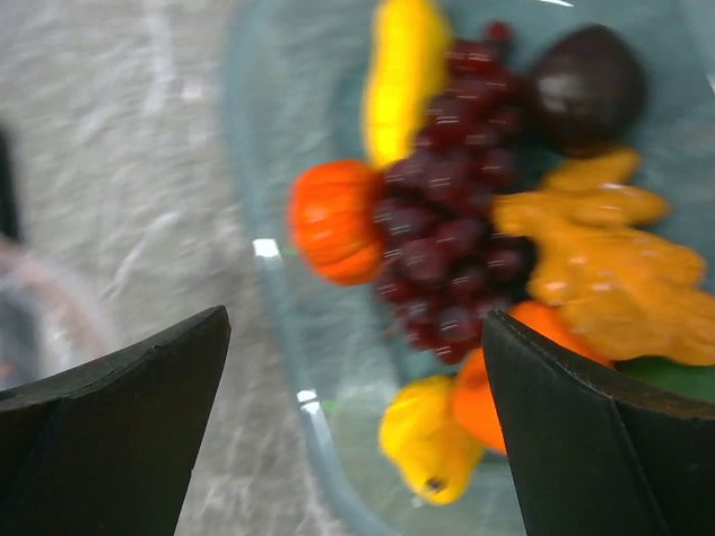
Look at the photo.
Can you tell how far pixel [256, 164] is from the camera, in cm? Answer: 36.9 cm
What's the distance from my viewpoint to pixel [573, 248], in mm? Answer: 213 mm
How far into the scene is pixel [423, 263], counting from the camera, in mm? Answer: 224 mm
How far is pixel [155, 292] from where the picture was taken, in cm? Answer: 42.3 cm
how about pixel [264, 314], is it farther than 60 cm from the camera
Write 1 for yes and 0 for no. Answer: 0
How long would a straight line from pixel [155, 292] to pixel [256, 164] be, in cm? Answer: 16.3 cm
